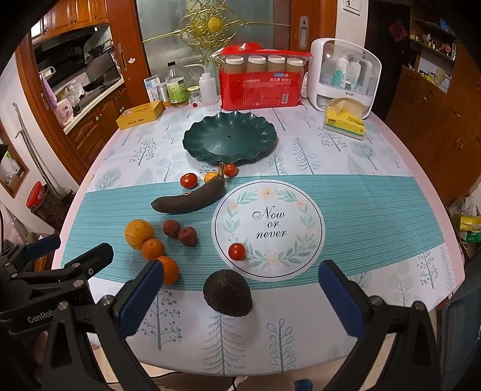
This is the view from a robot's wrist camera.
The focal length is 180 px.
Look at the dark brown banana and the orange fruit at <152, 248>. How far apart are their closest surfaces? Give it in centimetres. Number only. 6
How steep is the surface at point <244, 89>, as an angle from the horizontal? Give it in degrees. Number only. 80
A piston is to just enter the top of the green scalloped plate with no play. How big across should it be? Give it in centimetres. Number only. 22
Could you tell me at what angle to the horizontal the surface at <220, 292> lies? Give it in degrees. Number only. 10
